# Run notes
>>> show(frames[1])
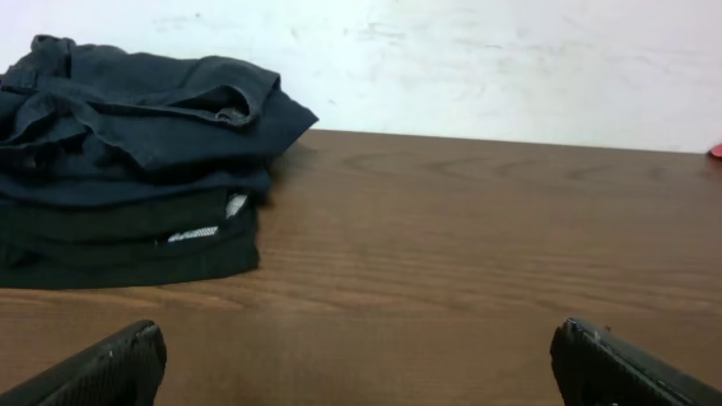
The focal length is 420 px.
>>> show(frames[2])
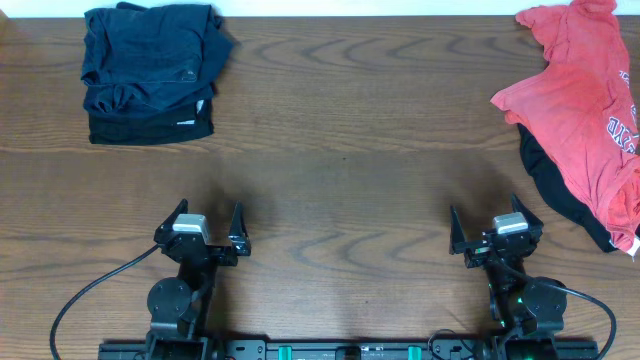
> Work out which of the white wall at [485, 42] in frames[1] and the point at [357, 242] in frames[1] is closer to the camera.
point at [357, 242] in frames[1]
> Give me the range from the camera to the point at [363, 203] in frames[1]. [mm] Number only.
456
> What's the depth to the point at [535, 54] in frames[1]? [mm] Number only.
578
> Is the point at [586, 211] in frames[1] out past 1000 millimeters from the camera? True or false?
false
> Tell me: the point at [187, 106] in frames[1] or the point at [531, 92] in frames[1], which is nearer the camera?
point at [187, 106] in frames[1]
